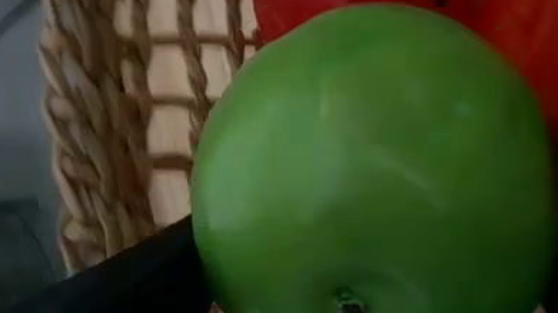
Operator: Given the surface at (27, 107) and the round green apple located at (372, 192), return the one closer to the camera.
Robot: The round green apple located at (372, 192) sits closer.
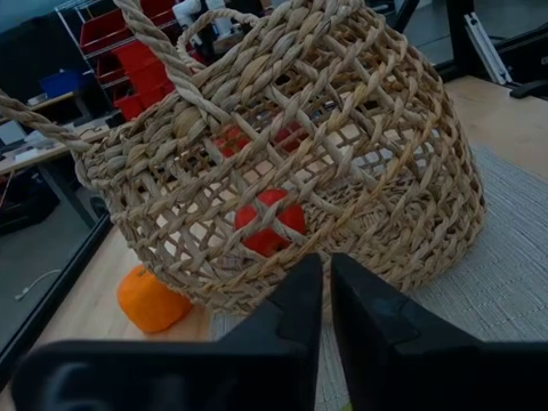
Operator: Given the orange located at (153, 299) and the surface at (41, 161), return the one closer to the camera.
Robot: The orange located at (153, 299) sits closer.
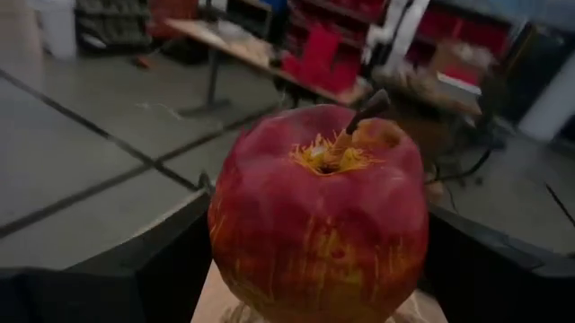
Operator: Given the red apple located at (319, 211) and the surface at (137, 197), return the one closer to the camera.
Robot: The red apple located at (319, 211) sits closer.
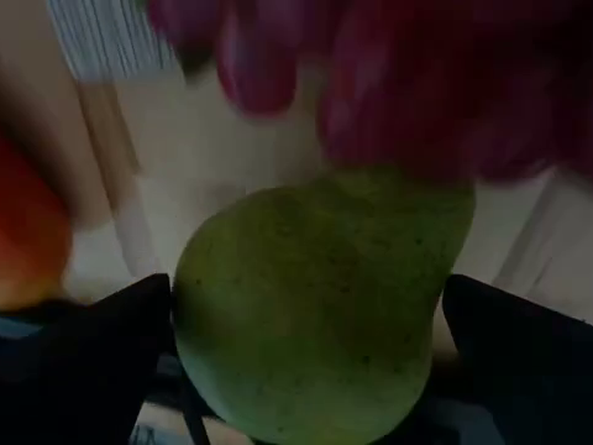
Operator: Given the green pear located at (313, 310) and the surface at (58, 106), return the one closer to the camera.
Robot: The green pear located at (313, 310) sits closer.
